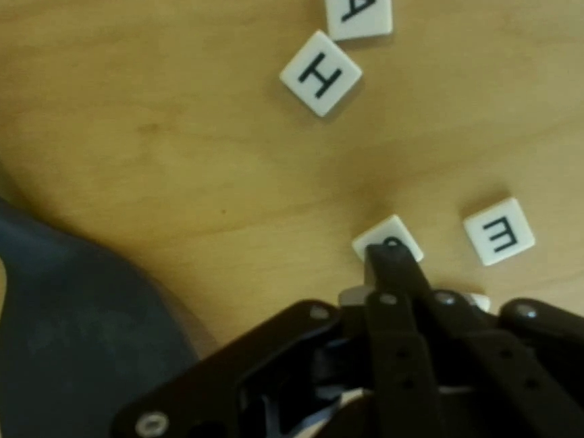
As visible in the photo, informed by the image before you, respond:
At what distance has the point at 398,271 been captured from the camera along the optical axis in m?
0.146

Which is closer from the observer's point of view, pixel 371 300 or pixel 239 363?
pixel 239 363

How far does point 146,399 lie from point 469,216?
0.392 feet

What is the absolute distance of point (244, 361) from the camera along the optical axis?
0.102m

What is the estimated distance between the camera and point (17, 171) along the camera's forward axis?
17.8 cm

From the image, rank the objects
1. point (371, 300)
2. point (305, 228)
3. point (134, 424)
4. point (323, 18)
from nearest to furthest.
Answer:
point (134, 424)
point (371, 300)
point (323, 18)
point (305, 228)

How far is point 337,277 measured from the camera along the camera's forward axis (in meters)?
0.181

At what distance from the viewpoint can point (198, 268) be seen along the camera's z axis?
0.609 ft

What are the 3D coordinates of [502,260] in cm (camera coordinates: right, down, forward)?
(7.4, 1.4, 17.3)

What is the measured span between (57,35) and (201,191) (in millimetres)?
67

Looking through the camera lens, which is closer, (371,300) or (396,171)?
(371,300)

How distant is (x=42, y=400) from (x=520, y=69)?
199 mm

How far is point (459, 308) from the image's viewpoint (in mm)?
123

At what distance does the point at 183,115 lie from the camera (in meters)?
0.165

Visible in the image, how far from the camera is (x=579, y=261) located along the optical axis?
0.170 m

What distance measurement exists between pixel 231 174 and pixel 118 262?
52mm

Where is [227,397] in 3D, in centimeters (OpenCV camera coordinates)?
(-1.2, 3.3, 9.2)

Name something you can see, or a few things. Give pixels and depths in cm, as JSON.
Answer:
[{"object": "tile", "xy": [359, 4], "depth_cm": 14.3}]
